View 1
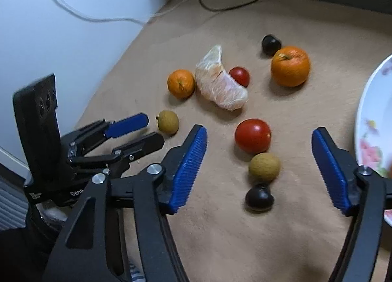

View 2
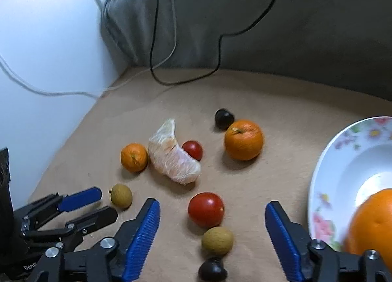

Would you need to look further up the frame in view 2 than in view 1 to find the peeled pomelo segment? No
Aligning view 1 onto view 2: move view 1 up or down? Down
